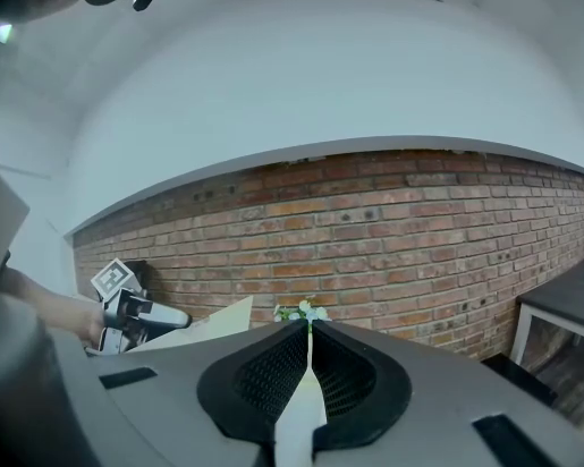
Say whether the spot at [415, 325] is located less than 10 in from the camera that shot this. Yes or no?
no
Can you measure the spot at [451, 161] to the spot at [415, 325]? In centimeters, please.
roughly 68 cm
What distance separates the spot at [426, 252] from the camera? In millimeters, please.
roughly 514 mm
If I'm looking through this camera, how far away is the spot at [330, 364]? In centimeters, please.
roughly 8 cm
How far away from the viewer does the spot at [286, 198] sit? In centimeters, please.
roughly 65 cm
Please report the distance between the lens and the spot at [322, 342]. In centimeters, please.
roughly 9 cm
